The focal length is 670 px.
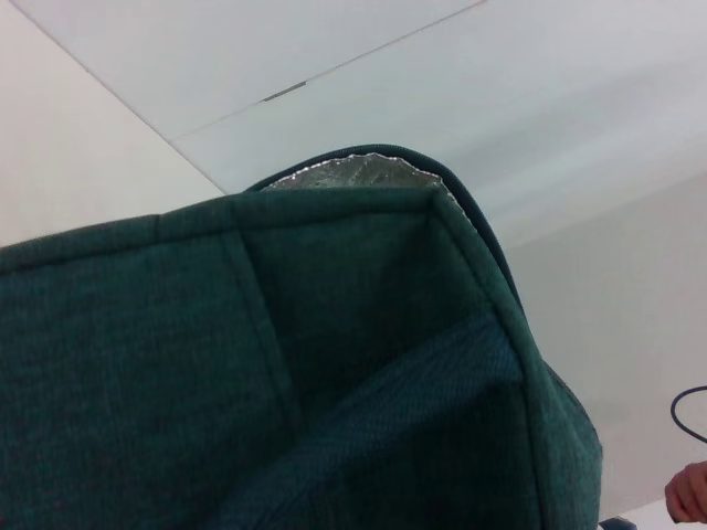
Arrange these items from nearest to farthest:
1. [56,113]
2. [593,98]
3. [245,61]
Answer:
[56,113]
[245,61]
[593,98]

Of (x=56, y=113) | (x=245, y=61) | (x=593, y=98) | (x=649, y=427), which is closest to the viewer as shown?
(x=56, y=113)

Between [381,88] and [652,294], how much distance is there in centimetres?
111.4

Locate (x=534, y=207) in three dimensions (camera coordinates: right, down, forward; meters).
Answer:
(0.360, -0.117, 1.300)

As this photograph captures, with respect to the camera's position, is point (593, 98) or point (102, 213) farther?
point (593, 98)

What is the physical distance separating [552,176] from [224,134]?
26.88 inches

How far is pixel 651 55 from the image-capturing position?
32.23 inches

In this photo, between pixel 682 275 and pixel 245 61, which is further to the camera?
pixel 682 275

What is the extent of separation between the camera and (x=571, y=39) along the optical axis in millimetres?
712

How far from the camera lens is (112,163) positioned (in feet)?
1.607

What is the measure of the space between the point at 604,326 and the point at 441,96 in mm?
1002

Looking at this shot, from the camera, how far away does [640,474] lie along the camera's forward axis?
4.948ft

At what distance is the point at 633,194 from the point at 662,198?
10.6 centimetres

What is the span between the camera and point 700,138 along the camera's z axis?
1241mm

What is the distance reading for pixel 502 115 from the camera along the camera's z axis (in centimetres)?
83.6

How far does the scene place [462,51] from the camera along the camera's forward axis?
66.0 cm

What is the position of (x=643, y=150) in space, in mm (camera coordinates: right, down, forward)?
(518, -205, 1188)

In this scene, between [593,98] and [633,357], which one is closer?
[593,98]

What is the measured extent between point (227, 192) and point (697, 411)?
1.226 meters

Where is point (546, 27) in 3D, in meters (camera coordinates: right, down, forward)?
(0.197, -0.239, 0.673)

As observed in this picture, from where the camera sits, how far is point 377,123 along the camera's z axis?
2.426 ft

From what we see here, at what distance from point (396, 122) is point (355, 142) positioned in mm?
52

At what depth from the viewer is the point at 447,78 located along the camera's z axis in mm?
701
